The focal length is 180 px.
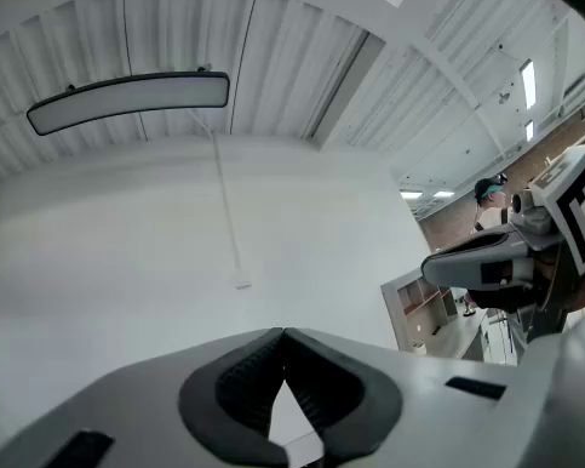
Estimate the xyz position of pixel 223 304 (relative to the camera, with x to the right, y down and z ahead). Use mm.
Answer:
(-374, 386, 912)

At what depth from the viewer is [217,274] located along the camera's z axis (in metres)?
0.963

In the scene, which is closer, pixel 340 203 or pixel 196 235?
pixel 196 235

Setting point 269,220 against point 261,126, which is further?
point 261,126

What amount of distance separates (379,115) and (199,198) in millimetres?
1912

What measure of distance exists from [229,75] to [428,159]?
3236 millimetres

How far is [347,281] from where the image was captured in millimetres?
1246

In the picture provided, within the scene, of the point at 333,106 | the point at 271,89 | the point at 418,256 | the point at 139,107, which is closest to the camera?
the point at 139,107

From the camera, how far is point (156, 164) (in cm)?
107.7

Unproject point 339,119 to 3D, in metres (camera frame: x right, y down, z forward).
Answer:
(0.416, -0.996, 1.430)

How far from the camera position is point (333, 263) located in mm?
1265

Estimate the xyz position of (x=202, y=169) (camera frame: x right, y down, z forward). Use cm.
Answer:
(-63.9, -47.1, 119.1)

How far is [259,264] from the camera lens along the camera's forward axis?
3.526 ft

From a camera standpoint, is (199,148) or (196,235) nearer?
(196,235)

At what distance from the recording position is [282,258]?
45.01 inches

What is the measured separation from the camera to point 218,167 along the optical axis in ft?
4.074

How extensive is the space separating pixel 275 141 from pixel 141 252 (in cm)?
138.7

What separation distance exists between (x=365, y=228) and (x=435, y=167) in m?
2.892

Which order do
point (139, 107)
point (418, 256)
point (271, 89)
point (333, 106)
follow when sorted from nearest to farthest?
point (139, 107) → point (271, 89) → point (333, 106) → point (418, 256)

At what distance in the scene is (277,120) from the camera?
4.811 ft

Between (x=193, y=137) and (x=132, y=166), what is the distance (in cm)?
52.5

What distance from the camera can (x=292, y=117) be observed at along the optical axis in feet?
4.827

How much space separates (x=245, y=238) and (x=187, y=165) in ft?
2.293
